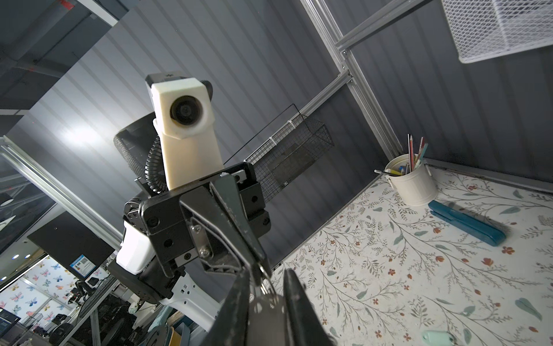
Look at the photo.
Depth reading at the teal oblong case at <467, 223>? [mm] 429 millimetres.
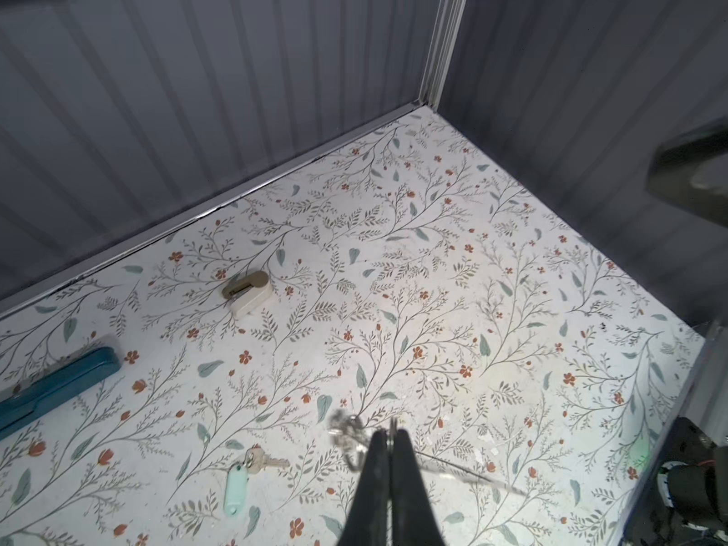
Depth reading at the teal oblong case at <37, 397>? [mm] 377 millimetres.
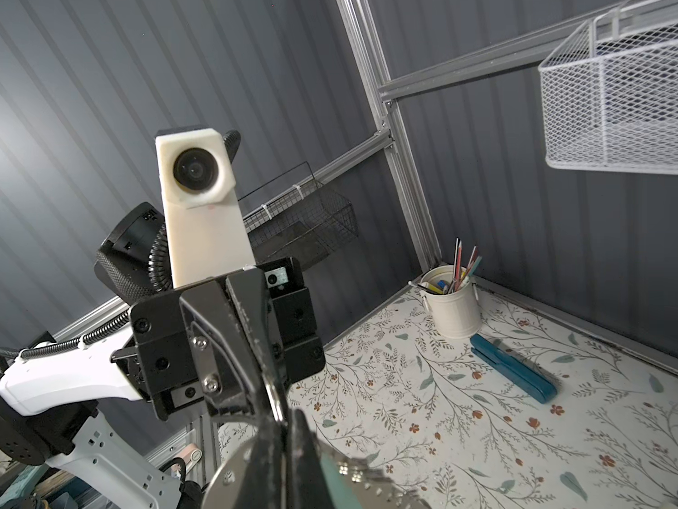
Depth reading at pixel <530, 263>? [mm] 705 millimetres.
